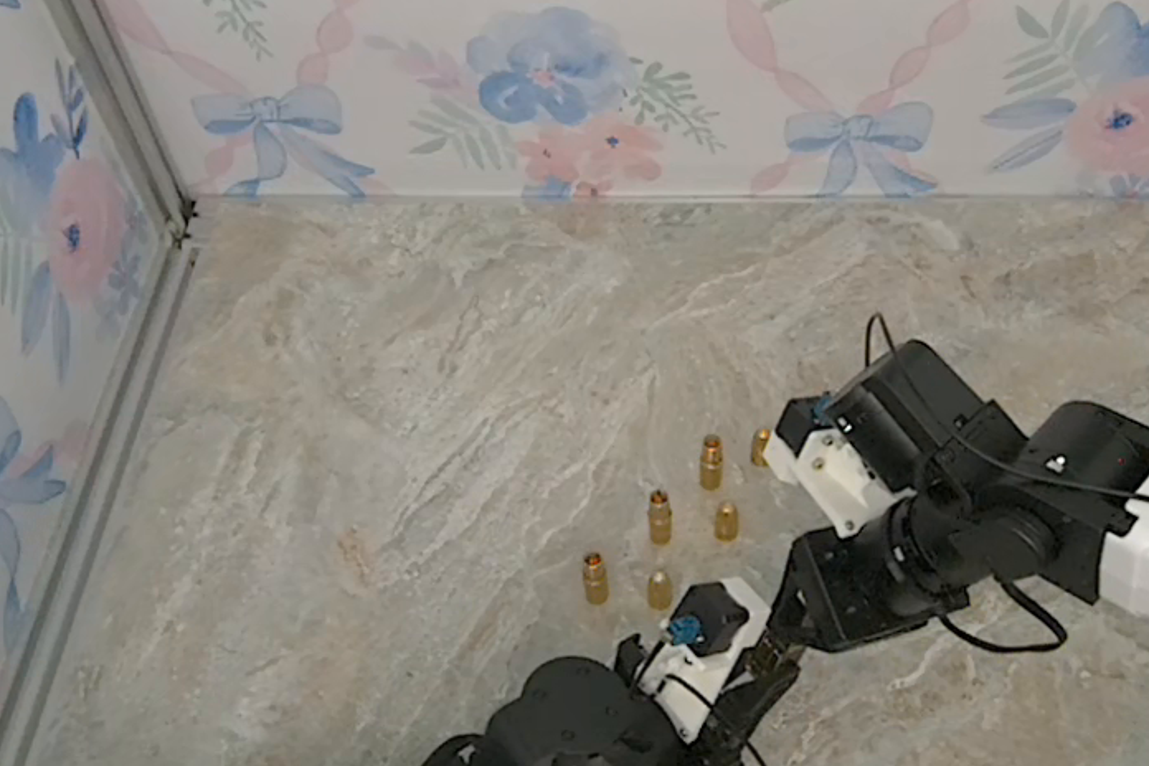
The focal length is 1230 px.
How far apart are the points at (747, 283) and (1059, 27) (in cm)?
36.7
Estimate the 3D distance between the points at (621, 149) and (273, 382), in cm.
39.8
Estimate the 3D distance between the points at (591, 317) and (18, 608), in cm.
53.3
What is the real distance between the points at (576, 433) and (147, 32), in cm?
53.2
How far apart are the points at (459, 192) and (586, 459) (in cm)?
35.5
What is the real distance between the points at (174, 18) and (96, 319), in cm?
28.7
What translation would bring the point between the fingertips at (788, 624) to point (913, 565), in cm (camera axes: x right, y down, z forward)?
5.7, -6.1, -12.1
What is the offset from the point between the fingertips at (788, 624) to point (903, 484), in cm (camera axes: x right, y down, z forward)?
4.8, -10.6, -14.2
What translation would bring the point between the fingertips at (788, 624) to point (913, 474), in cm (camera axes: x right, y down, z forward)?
4.8, -11.5, -17.2
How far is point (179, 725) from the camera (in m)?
0.903
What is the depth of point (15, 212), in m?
1.002
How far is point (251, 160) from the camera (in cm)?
123.6
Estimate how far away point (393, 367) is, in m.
1.107
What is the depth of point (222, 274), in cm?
118.8
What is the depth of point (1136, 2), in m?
1.095
